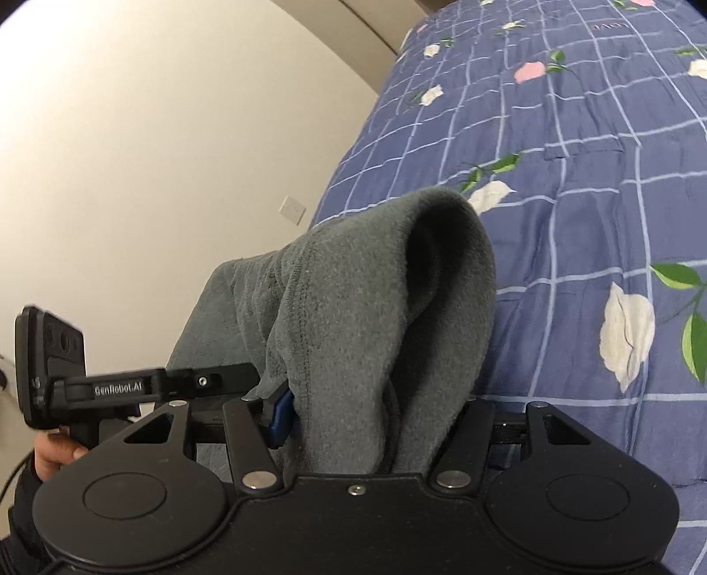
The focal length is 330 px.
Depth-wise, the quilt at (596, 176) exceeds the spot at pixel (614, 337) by 5 cm.
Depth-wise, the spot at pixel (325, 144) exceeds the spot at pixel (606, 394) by 125 cm.
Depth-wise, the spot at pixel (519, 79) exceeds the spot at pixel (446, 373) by 20 cm.
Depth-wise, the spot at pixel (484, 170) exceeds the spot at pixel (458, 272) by 17 cm.
